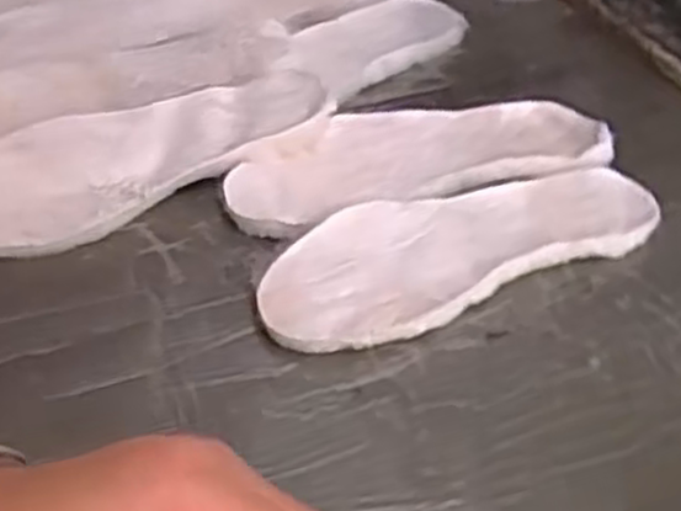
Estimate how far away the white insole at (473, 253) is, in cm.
63.5
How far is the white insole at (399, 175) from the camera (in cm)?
70.0
